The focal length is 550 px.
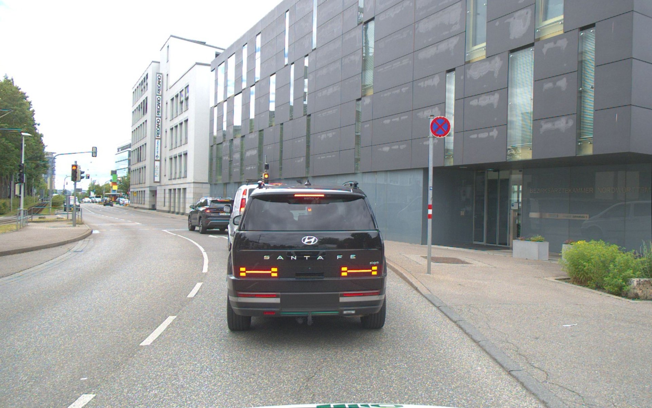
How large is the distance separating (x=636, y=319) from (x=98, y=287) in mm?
8781

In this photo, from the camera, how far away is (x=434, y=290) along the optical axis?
9.31 metres

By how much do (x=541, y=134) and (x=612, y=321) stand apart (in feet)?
30.6

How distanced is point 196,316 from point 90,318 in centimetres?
137

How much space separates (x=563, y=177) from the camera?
60.6 ft

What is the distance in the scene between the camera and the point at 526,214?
19669 mm

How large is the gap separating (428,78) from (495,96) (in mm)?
3697

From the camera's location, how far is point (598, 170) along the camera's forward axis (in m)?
17.4

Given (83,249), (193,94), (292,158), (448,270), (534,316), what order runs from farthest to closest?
(193,94) → (292,158) → (83,249) → (448,270) → (534,316)

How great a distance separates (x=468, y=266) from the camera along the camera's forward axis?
12729 millimetres

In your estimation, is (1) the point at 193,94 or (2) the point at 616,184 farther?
(1) the point at 193,94

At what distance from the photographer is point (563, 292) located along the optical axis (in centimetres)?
935

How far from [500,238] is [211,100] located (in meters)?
39.9

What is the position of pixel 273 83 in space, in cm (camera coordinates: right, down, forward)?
(-375, -726, 3560)

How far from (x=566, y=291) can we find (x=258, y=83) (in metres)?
31.4

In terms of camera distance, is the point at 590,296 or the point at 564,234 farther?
the point at 564,234

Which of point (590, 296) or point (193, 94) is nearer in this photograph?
point (590, 296)

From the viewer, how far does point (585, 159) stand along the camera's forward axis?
51.5ft

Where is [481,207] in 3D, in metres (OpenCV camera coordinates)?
(5.99, 0.27, 21.85)

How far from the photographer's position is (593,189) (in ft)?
57.6

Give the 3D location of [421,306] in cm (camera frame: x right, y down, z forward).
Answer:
(133, 149, 808)

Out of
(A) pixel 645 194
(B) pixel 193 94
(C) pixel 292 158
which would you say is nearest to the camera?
(A) pixel 645 194

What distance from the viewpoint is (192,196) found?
182ft
